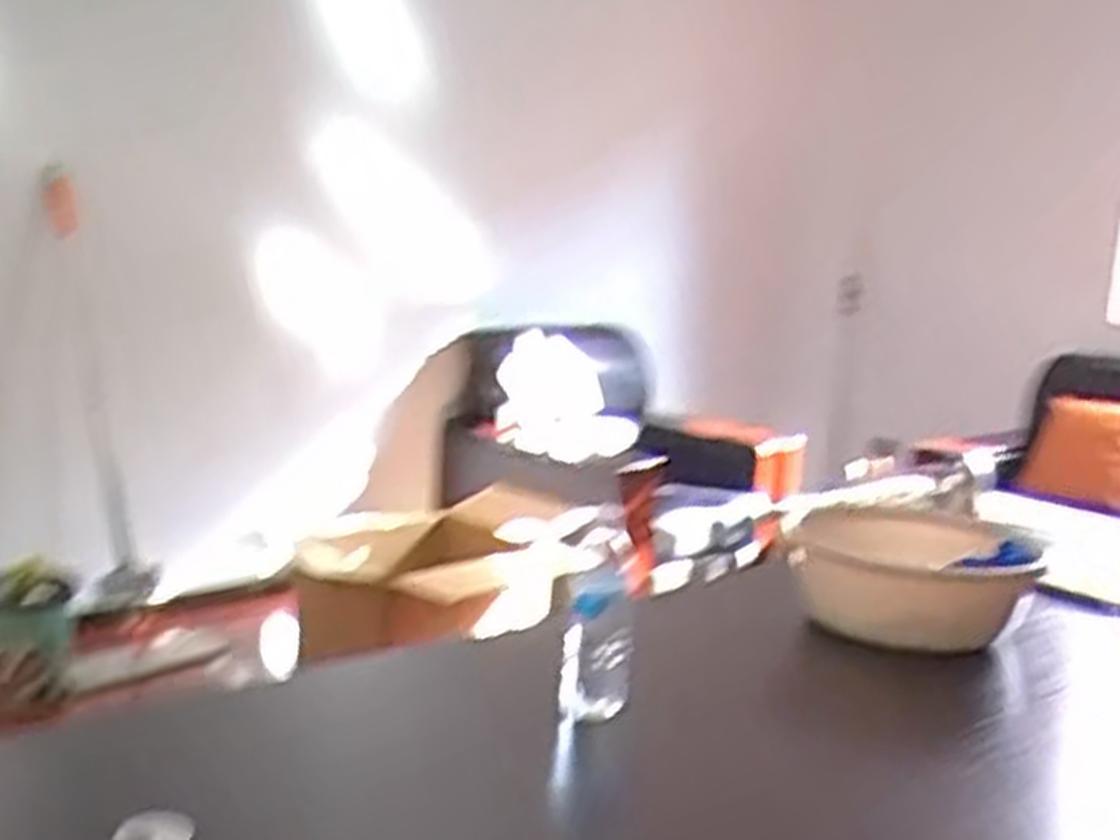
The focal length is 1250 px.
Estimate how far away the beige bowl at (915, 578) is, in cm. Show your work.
Opposite edges: (785, 538), (1046, 570)
True size: about 35.8 cm
Apparent size = sqrt((1046 - 785)^2 + (570 - 538)^2) = 263 px
Depth = focal length * true size / apparent size = 1250 * 35.8 / 263 = 170.2 cm
